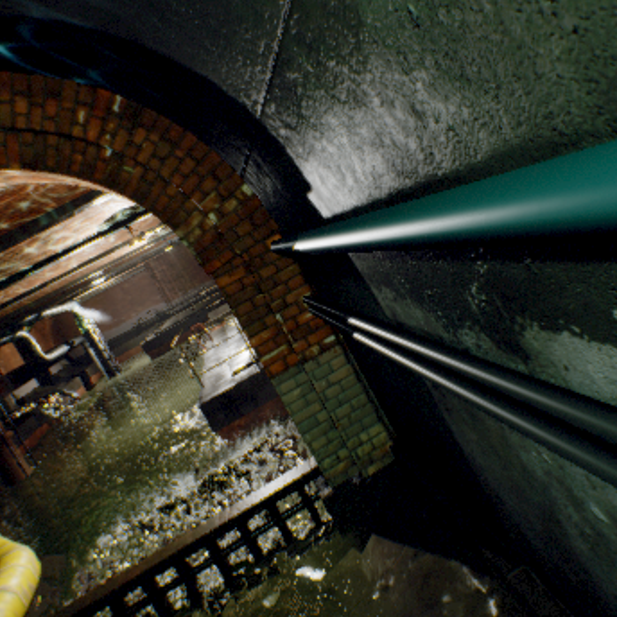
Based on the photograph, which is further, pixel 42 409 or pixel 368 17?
pixel 42 409

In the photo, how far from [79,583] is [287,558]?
3.14 metres

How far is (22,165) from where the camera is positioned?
4.37m

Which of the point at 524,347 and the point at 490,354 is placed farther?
the point at 490,354

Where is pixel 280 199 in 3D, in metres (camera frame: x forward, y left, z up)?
(3.57, 0.17, 0.69)

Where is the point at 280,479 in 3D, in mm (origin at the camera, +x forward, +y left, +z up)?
(5303, 236, -1528)

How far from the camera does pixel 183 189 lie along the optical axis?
14.5 ft

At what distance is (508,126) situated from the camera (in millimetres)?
929

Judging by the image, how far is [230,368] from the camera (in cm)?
1385

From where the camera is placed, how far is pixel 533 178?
0.77m

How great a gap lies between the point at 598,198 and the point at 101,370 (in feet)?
149

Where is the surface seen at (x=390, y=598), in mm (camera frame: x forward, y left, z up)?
(3946, -557, -1922)

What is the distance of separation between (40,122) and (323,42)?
3563 mm

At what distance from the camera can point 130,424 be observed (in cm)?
4058

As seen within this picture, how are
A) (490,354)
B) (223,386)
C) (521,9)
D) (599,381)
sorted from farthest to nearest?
(223,386)
(490,354)
(599,381)
(521,9)

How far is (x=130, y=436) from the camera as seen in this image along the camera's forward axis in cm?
3755

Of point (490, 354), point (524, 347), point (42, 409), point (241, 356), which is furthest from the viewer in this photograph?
point (42, 409)

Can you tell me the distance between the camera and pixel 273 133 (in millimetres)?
2490

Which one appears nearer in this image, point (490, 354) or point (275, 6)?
point (275, 6)

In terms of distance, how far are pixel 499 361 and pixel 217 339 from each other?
19.2 meters

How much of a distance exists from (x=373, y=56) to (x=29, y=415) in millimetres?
31490

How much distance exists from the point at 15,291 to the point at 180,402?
65.9ft

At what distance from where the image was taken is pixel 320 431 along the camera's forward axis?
4932 mm
